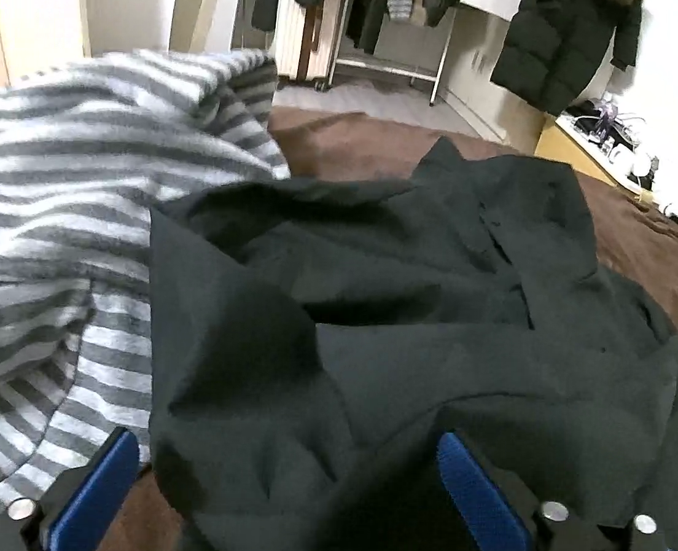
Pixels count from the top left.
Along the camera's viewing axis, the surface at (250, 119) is 230 mm out.
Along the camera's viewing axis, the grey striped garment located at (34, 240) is 128 mm out.
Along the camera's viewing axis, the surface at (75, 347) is 151 mm out.
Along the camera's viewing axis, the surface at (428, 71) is 1910 mm out.
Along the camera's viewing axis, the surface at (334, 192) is 220 mm out.
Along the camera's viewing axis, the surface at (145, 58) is 194 mm out.
